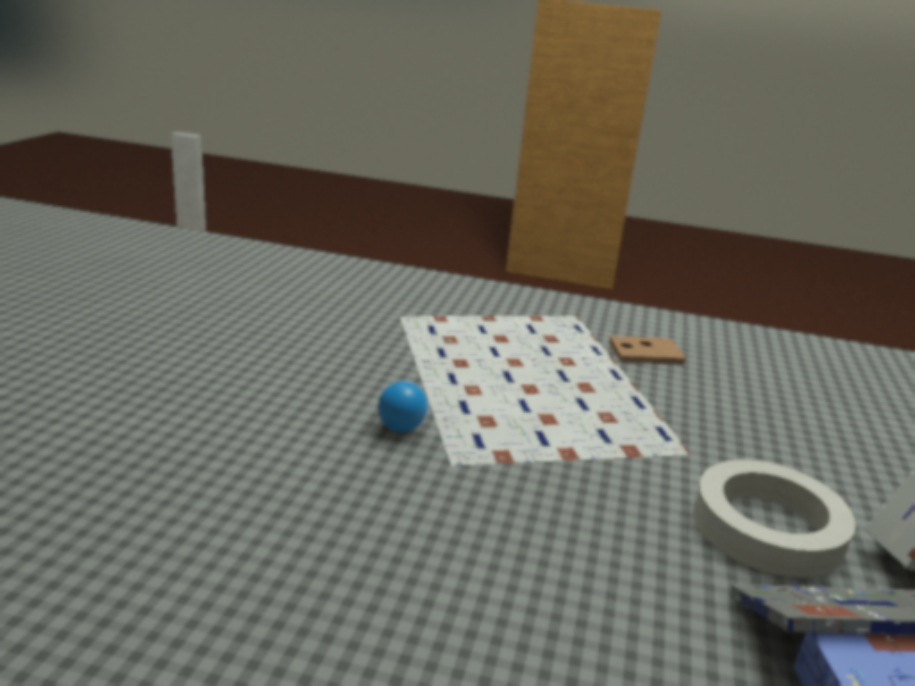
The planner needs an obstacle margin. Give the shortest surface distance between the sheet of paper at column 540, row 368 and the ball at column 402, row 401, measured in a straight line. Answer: About 1.7cm.
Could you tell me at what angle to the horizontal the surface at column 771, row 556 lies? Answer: About 90°.
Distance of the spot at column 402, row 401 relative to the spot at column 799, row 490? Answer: About 31.8cm.
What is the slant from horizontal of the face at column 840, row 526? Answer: About 0°.
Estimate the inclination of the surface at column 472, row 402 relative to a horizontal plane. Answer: About 0°.
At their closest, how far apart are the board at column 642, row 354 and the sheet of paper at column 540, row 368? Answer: About 0.6cm.
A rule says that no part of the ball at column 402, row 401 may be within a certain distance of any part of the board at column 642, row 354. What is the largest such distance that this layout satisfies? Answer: About 25.3cm.
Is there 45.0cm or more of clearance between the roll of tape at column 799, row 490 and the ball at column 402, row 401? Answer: No.
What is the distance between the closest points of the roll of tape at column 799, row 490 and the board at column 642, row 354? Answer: About 21.8cm.
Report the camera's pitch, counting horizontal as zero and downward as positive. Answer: About 25°.
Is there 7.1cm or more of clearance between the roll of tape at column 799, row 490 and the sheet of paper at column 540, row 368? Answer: No.
